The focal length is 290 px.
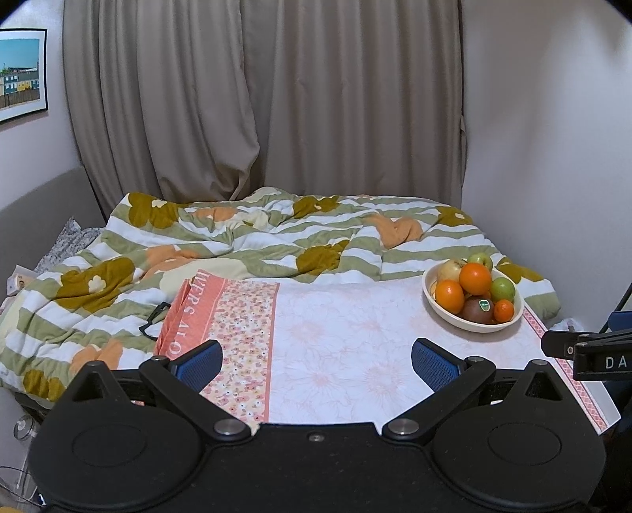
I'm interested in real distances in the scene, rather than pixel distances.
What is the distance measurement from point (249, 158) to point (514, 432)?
4.757 ft

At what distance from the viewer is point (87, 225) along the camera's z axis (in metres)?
1.240

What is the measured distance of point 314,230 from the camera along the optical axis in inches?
44.40

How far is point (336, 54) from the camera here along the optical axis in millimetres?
1172

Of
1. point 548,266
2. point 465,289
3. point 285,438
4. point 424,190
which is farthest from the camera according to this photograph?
point 424,190

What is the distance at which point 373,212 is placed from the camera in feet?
3.917

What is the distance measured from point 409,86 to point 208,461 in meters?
1.673

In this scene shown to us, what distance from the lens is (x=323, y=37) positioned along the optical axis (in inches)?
42.62

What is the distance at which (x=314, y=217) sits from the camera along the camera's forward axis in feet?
4.118

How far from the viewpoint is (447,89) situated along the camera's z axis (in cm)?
122.6

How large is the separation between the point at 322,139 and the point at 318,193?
0.312 m

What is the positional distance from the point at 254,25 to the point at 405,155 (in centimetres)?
108.1

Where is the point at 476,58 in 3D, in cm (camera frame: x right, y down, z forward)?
(78.4, -106.3, 98.4)

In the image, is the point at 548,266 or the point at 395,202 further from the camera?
the point at 395,202

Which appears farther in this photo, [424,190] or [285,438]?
[424,190]

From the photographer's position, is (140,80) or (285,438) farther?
(140,80)

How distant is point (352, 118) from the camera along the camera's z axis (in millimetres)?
1352

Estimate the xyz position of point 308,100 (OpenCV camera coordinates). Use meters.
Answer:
(-0.041, -0.886, 1.307)

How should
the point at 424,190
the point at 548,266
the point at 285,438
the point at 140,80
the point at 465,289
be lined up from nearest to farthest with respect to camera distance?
1. the point at 285,438
2. the point at 465,289
3. the point at 548,266
4. the point at 140,80
5. the point at 424,190

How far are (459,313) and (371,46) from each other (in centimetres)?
138.4

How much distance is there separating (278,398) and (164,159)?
1402 millimetres

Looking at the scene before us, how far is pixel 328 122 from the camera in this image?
4.486 feet

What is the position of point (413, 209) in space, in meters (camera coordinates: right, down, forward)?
(0.453, -0.307, 1.299)
